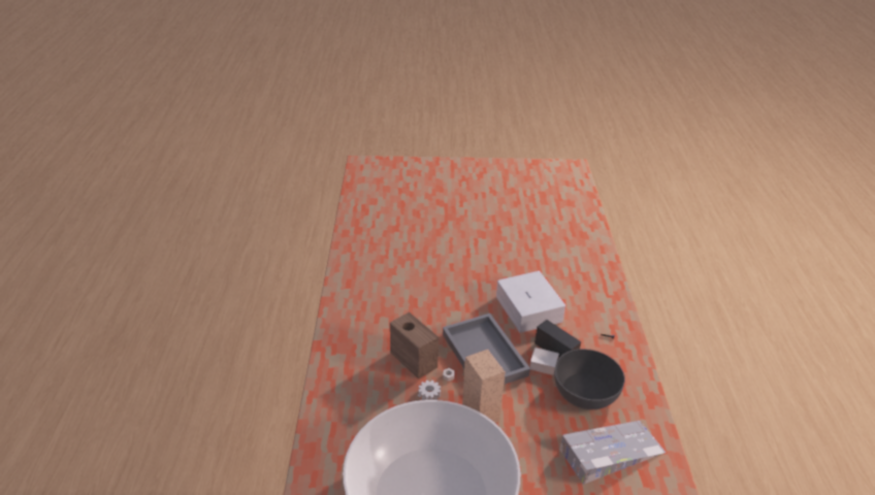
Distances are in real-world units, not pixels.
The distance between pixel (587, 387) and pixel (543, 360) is 7.7 centimeters.
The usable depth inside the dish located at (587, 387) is 3.7 centimeters.
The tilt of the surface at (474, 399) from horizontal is 90°.
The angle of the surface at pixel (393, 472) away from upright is 90°.
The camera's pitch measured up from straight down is 53°.
